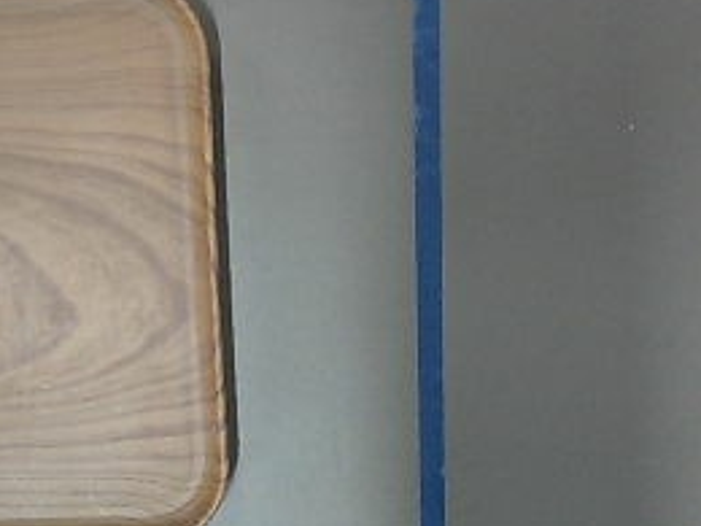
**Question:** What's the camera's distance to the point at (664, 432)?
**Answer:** 0.50 meters

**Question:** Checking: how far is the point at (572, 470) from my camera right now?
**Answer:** 0.50 meters

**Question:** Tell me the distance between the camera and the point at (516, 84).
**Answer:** 0.47 meters

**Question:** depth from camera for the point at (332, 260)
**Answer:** 0.48 meters

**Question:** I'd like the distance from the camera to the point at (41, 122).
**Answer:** 0.47 meters

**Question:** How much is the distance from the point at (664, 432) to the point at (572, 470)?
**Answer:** 0.04 meters

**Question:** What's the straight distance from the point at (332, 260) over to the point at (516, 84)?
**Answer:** 0.09 meters

